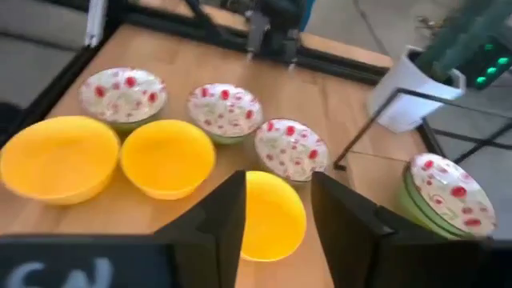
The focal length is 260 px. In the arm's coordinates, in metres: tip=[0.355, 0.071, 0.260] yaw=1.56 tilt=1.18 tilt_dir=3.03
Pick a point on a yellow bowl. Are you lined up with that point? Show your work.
Yellow bowl: pixel (59, 156)
Spot straight below the gripper: below the image
Offset right in the image ≈ -0.239 m
Offset up in the image ≈ 0.180 m
Image right, in the arm's axes = (cos(yaw), sin(yaw)) = (cos(1.56), sin(1.56)) = (0.011, 1.000)
Image up, in the arm's axes = (-sin(yaw), cos(yaw)) = (-1.000, 0.011)
Move = offset right · image right + offset up · image up = -0.239 · (0.011, 1.000) + 0.180 · (-1.000, 0.011) = (-0.183, -0.237) m
New position = tip + move = (0.355, 0.071) + (-0.183, -0.237) = (0.172, -0.166) m
Distance to move = √((-0.183)² + (-0.237)²) = 0.299 m
Lined up (within 0.02 m)? 0.299 ≥ 0.02, so no
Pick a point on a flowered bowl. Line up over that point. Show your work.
Flowered bowl: pixel (292, 151)
Spot straight below the gripper: below the image
Offset right in the image ≈ 0.110 m
Offset up in the image ≈ 0.256 m
Image right, in the arm's axes = (cos(yaw), sin(yaw)) = (cos(1.56), sin(1.56)) = (0.011, 1.000)
Image up, in the arm's axes = (-sin(yaw), cos(yaw)) = (-1.000, 0.011)
Move = offset right · image right + offset up · image up = 0.110 · (0.011, 1.000) + 0.256 · (-1.000, 0.011) = (-0.255, 0.113) m
New position = tip + move = (0.355, 0.071) + (-0.255, 0.113) = (0.100, 0.184) m
Distance to move = √((-0.255)² + 0.113²) = 0.279 m
Already lined up (within 0.02 m)? 0.279 ≥ 0.02, so no
